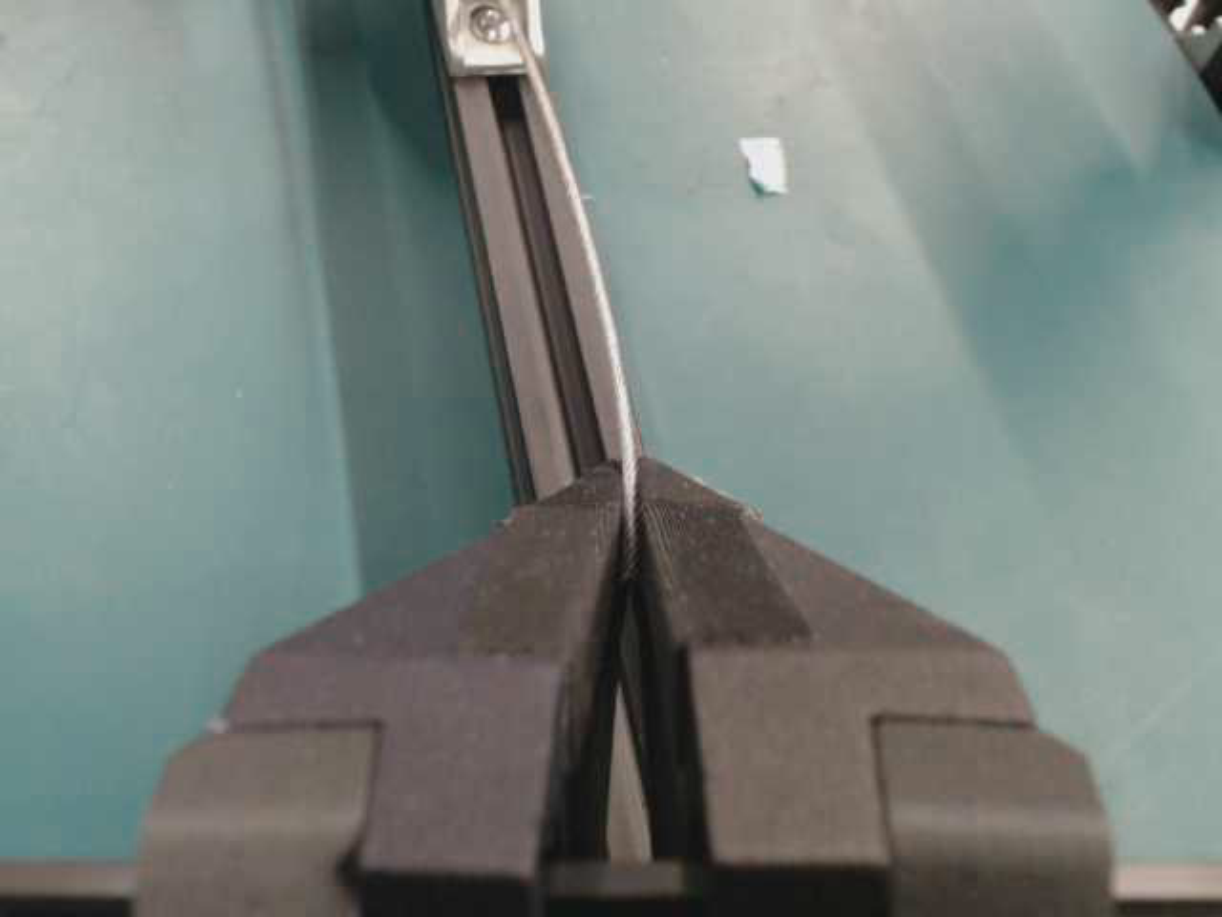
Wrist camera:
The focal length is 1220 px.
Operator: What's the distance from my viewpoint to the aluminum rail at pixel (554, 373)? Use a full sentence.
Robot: Along the camera's viewing axis, the aluminum rail at pixel (554, 373) is 20.7 cm out.
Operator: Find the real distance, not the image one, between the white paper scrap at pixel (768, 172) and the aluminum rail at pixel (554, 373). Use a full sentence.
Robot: The distance from the white paper scrap at pixel (768, 172) to the aluminum rail at pixel (554, 373) is 11.0 cm.
